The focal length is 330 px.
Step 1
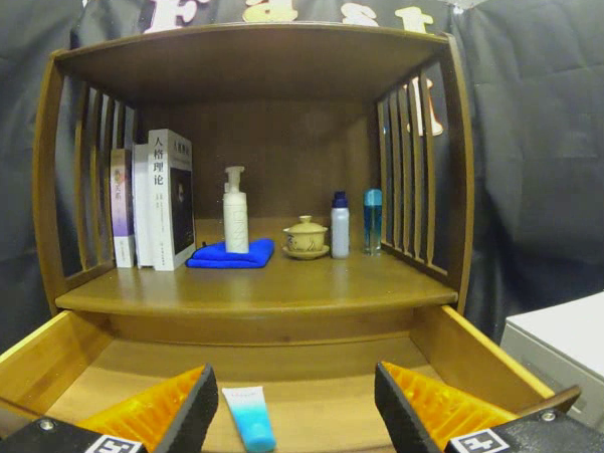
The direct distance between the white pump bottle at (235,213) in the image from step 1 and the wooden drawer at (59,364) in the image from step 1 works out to 41.0 centimeters.
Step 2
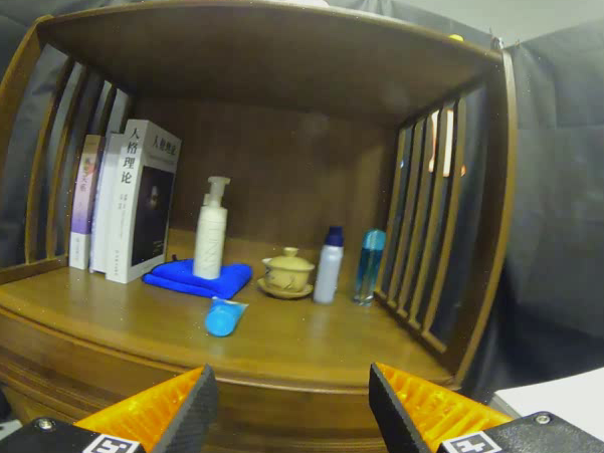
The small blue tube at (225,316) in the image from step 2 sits 31.4 centimeters from the camera.
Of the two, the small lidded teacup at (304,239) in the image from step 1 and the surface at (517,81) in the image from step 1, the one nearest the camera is the small lidded teacup at (304,239) in the image from step 1.
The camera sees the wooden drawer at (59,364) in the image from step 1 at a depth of 29.1 centimeters.
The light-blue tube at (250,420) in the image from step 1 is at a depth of 26.2 centimeters.
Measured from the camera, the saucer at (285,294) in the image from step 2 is 47.6 centimeters away.
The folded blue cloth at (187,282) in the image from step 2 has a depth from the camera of 44.4 centimeters.
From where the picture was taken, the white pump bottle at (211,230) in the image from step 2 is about 48.7 centimeters away.
